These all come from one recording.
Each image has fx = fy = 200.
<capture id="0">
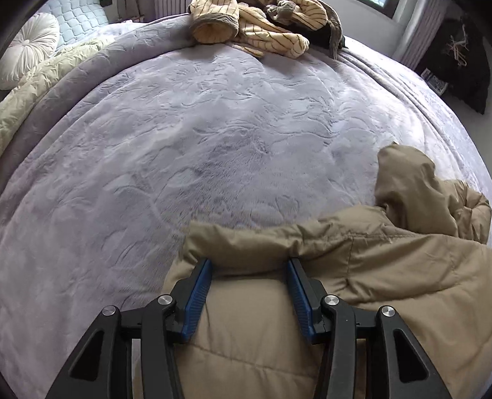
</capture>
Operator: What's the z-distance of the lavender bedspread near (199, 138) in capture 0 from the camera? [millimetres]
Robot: 190
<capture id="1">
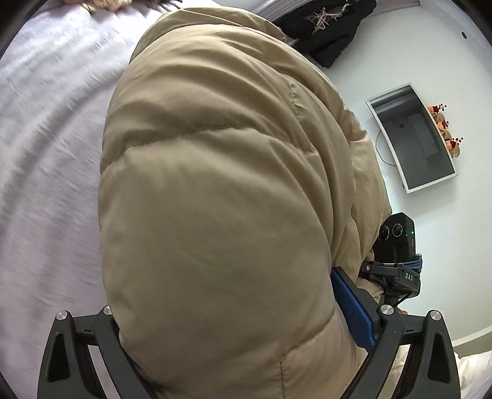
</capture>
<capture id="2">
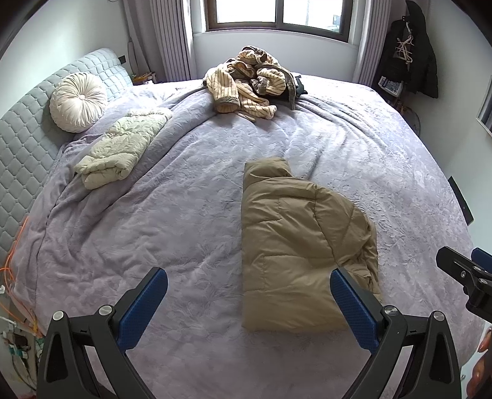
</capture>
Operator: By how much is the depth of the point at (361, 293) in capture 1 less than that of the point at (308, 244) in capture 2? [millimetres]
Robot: 279
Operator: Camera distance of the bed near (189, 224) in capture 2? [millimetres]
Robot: 537
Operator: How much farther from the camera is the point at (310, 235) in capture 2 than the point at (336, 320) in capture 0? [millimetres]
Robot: 306
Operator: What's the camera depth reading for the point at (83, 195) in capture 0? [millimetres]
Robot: 153
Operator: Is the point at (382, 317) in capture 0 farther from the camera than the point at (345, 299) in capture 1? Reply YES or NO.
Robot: NO
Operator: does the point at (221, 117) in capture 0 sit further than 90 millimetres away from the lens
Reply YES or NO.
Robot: YES
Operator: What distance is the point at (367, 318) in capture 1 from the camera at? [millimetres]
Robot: 61
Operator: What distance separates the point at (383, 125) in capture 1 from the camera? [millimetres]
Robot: 1001
